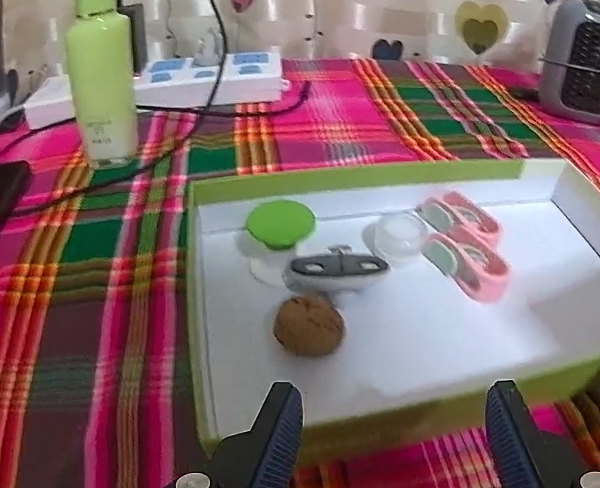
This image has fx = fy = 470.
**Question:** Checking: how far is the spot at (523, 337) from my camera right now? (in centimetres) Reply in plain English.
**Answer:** The spot at (523, 337) sits about 20.5 cm away.

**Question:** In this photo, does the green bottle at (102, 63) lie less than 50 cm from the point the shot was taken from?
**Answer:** yes

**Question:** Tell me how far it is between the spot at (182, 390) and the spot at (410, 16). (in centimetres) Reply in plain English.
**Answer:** My estimate is 50.5 cm.

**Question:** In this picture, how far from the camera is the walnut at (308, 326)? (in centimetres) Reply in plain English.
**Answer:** About 18.5 cm.

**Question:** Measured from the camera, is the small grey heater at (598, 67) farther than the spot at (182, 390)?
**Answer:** yes

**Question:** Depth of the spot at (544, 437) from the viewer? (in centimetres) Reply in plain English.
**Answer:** Depth: 8.0 cm.

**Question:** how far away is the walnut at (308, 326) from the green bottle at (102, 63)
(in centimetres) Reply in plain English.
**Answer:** Around 22.7 cm, point to point.

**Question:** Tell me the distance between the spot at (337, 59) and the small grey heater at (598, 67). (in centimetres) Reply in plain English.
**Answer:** About 28.7 cm apart.

